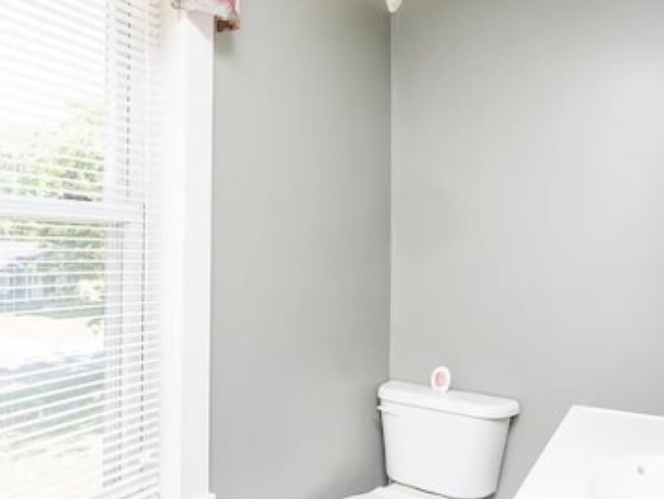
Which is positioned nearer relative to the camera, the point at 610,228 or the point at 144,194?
the point at 144,194

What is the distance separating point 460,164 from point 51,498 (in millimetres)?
1760

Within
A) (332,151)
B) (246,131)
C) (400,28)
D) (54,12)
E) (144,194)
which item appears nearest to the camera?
(54,12)

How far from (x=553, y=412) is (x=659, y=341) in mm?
423

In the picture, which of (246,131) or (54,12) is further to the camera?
(246,131)

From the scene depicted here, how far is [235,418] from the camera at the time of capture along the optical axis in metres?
1.52

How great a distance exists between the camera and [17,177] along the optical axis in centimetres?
105

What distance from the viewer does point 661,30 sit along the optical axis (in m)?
1.92

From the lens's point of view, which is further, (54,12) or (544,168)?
(544,168)

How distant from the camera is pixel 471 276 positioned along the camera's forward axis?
2.19 m

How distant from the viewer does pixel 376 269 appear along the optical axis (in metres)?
2.24

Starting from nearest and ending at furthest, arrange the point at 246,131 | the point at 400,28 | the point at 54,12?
the point at 54,12
the point at 246,131
the point at 400,28

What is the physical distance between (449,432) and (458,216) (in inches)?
31.9

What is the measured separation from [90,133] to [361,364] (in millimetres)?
1328

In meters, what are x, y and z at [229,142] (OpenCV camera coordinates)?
(-0.28, -0.29, 1.51)

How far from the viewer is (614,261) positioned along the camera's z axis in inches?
77.6

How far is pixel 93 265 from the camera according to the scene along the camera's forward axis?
48.5 inches

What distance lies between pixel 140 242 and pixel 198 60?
469 millimetres

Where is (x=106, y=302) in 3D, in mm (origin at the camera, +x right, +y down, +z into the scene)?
(-517, 121, 1253)

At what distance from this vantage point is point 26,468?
3.49 feet

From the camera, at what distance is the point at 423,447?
6.74ft

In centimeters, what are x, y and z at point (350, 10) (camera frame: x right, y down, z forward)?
(6, -87, 206)

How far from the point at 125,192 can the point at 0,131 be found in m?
0.31
